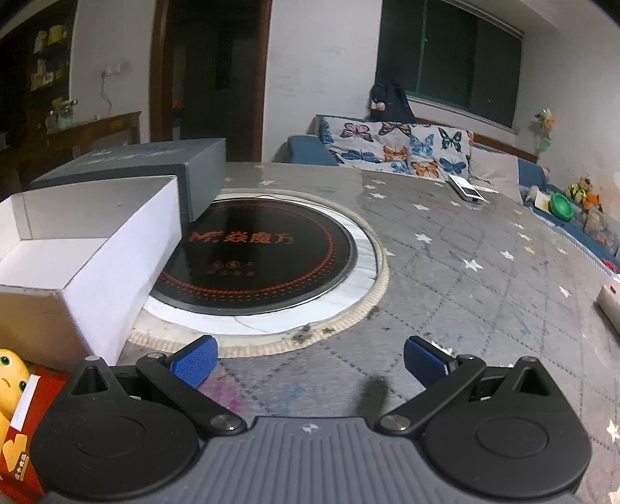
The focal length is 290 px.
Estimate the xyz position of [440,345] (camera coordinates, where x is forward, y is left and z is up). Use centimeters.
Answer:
(17.8, -9.1, -5.2)

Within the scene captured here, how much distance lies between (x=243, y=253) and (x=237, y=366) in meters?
0.134

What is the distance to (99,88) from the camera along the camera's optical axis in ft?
4.703

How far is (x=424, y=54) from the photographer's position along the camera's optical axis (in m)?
2.115

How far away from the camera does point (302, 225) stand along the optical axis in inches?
12.90

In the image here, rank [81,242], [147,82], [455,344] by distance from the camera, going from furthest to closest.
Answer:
[147,82] → [81,242] → [455,344]

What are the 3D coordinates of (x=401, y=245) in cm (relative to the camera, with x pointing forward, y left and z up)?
(29.8, -10.0, 2.7)

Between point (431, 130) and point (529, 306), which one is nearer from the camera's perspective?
point (529, 306)

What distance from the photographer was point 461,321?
199 millimetres

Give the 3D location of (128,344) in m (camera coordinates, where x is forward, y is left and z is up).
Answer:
(0.160, 0.120, -0.050)

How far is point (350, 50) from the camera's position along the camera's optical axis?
1.582m

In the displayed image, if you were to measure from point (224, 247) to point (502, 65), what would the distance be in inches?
149.62

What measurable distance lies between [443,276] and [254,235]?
0.196 meters

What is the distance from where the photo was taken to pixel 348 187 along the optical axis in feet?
1.495

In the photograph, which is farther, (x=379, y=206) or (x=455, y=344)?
(x=379, y=206)

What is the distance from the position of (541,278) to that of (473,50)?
3.386 metres

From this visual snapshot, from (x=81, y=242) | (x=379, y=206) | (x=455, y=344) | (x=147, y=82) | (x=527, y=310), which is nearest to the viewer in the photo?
(x=455, y=344)

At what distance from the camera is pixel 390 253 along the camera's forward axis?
281mm

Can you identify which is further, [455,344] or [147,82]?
[147,82]

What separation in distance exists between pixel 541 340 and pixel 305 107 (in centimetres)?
203.1

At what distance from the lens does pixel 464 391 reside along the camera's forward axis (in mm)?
66

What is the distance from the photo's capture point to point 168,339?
0.171 metres

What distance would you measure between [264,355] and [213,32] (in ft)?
13.001
